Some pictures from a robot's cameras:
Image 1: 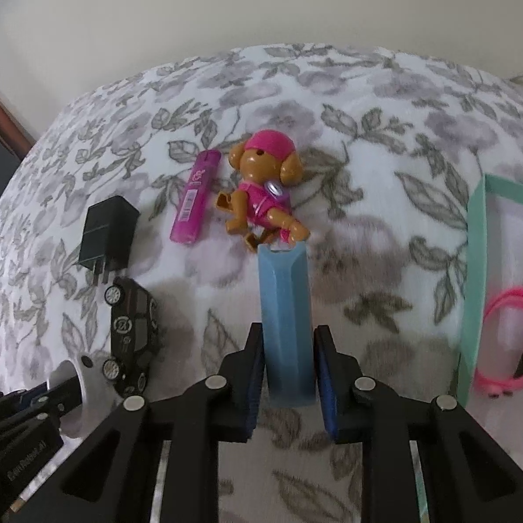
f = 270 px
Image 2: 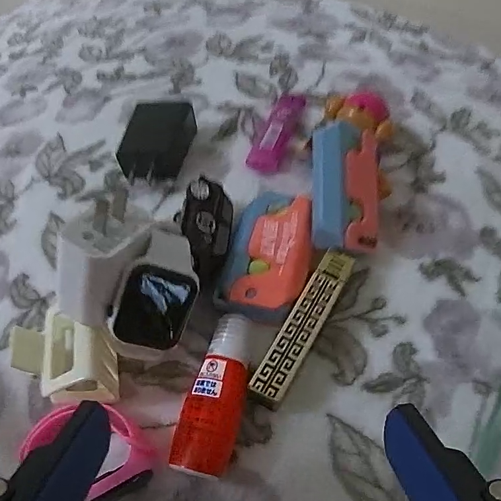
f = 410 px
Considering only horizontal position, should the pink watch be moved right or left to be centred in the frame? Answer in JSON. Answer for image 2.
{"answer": "right"}
